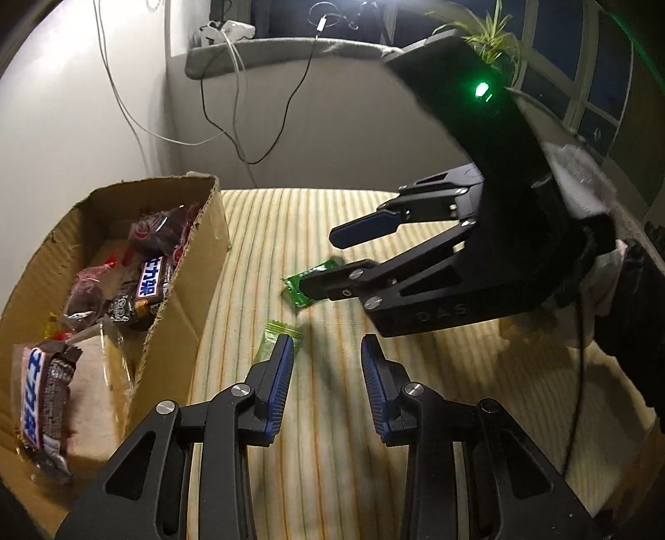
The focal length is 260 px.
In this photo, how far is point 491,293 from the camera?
7.5 centimetres

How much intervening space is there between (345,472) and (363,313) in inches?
4.17

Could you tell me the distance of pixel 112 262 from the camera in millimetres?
144

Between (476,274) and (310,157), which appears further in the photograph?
(310,157)

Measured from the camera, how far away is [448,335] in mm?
169

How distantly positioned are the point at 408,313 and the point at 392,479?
0.319 feet

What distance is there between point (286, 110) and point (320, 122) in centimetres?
8.0

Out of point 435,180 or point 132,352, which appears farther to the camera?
point 435,180

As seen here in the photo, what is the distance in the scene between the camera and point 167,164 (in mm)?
448

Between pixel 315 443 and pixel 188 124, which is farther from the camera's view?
pixel 188 124

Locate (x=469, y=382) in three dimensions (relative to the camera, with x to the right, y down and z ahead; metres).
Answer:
(0.097, 0.073, 0.145)

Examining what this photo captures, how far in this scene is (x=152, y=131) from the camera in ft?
1.167

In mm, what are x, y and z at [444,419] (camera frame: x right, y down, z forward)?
(34, 42, 61)

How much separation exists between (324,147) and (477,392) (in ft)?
1.854

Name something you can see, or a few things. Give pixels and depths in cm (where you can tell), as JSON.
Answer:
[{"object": "box", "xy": [183, 299], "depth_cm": 11.8}, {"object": "light green candy", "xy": [272, 336]}]

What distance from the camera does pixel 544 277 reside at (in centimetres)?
6.4

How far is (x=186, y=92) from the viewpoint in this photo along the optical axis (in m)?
0.380

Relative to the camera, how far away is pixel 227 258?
199mm
